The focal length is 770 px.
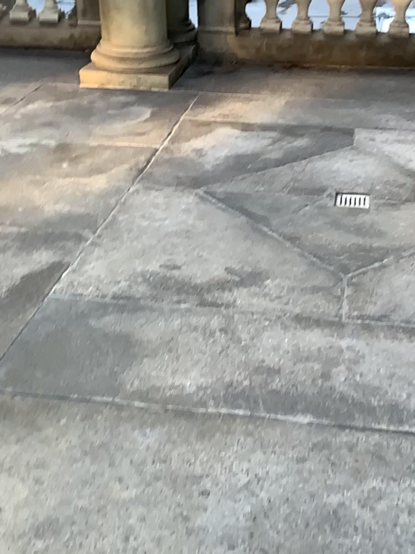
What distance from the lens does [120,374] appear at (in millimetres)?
2247

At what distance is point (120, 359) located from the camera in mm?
2308

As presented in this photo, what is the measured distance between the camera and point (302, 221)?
122 inches

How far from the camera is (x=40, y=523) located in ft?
5.82

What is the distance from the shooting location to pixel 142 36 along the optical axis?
15.8 feet

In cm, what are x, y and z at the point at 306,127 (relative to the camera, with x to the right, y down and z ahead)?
(54, -81, 413)

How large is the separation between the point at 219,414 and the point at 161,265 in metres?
0.85

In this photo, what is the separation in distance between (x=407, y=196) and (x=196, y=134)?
1242 mm

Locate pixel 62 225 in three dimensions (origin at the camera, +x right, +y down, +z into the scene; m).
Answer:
(-0.58, -0.21, 3.10)

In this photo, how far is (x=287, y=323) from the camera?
2.45 m

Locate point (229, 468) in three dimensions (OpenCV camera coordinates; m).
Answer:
(0.06, 0.46, 1.90)

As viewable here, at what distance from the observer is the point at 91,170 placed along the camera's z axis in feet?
11.8

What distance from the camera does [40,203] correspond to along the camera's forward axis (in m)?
3.29

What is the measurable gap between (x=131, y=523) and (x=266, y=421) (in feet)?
1.50

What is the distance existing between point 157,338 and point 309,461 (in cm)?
68

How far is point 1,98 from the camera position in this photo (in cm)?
458
